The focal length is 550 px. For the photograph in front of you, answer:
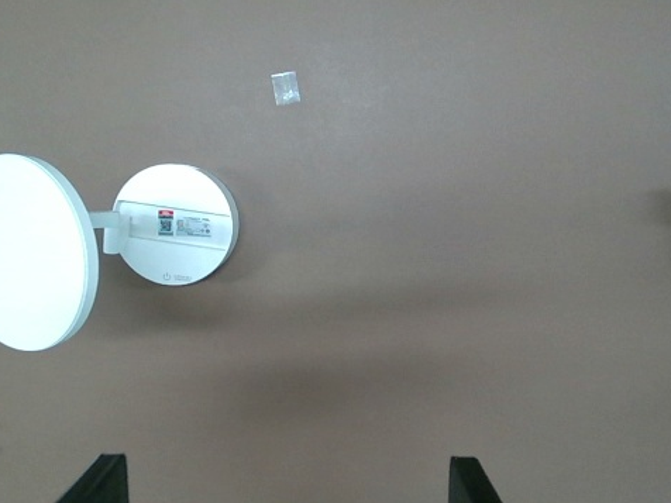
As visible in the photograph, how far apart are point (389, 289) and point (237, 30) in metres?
0.298

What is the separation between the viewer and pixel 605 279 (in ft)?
1.861

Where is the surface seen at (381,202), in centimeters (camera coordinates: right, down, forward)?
(4.6, -5.0, 55.4)

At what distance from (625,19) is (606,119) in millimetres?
95

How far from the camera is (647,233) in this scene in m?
0.562

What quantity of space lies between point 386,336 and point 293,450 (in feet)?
0.529

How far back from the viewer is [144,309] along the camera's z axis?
0.564 m

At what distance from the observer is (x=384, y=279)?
56.4 cm

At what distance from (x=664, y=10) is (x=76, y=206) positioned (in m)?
0.559

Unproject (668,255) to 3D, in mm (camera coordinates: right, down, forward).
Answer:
(343, 5, 565)

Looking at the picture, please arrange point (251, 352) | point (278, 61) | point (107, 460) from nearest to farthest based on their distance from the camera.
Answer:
point (107, 460) → point (278, 61) → point (251, 352)

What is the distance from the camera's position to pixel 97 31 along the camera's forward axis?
1.737ft

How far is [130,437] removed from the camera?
58.1 centimetres

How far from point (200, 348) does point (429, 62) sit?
37.1cm

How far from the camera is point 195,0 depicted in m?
0.528

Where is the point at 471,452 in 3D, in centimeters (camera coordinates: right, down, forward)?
(14.7, 21.8, 58.8)

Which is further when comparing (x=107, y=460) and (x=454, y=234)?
(x=454, y=234)

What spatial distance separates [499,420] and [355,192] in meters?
0.289

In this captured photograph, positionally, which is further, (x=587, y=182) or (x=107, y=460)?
(x=587, y=182)

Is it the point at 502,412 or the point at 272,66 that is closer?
the point at 272,66

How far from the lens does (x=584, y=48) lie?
0.539 metres

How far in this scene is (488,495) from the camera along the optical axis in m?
0.126

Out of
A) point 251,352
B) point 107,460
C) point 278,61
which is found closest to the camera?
point 107,460
